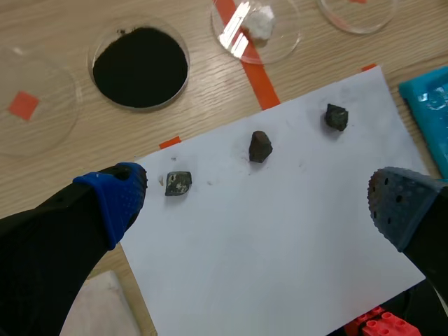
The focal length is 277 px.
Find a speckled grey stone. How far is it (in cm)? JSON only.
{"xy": [177, 183], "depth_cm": 22.0}
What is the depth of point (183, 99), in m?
0.252
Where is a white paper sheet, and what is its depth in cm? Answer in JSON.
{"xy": [280, 246], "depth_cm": 24.9}
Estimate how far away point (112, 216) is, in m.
0.094
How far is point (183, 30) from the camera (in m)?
0.259
